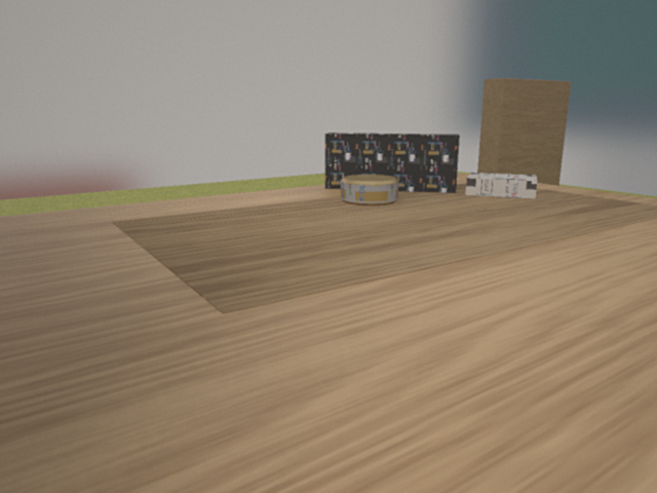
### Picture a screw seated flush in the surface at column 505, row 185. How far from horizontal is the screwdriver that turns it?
About 1 deg.

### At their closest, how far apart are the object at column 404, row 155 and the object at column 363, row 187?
About 6.3 cm.

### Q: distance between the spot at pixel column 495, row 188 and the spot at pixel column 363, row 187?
About 22.7 cm.

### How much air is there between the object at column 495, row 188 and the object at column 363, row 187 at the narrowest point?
About 12.6 cm.

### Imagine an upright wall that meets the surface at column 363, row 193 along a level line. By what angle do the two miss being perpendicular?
About 90 deg.

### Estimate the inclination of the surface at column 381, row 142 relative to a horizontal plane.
About 90 deg.

